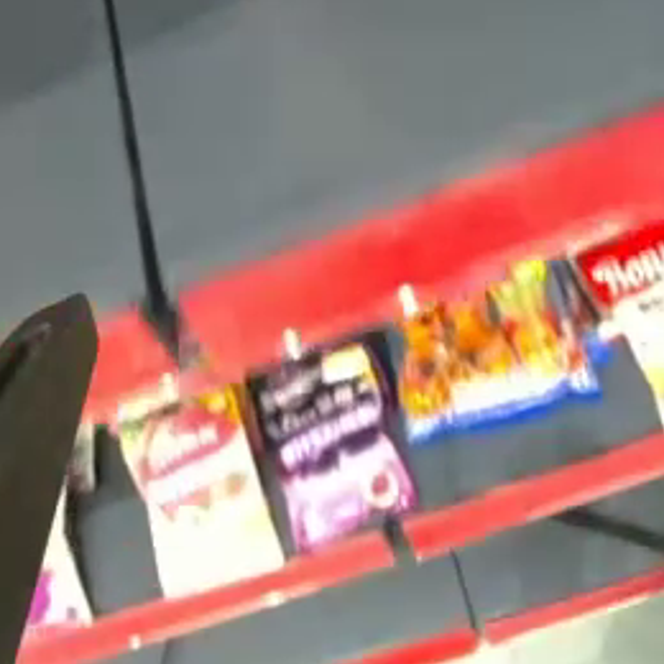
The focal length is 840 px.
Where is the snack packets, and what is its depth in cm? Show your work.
Position in the image: (310, 445)
Opposite edges: (278, 462), (385, 429)
Size in pixels = √((385 − 278)² + (462 − 429)²) = 112 px
True size ≈ 9.8 cm
Distance from the camera = focal length × true size / size in pixels = 840 × 9.8 / 112 = 73.5 cm
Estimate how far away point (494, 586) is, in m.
1.029
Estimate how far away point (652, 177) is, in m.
0.323
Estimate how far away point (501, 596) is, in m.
1.023
